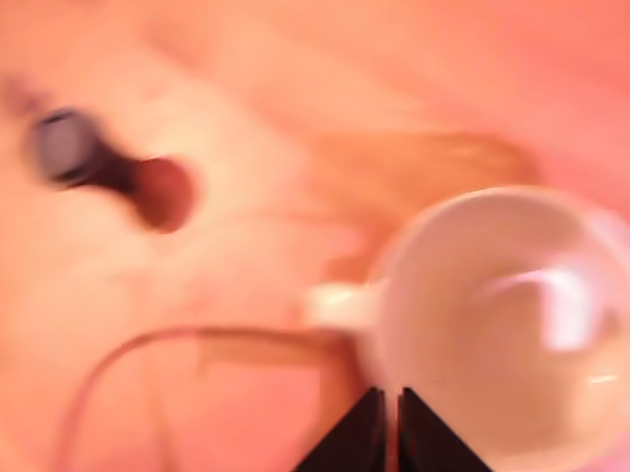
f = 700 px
* **spatial distance point column 71, row 14 to point column 84, row 428 (mm):** 207
* **depth at point column 138, row 59 (mm):** 357
* **estimated 3D distance, point column 138, row 59 to point column 71, row 343 (mm):** 140
* **direct distance point column 272, row 431–point column 573, row 151 (mm):** 169
* **depth order point column 71, row 14 vs point column 272, row 431 - farther:** point column 71, row 14
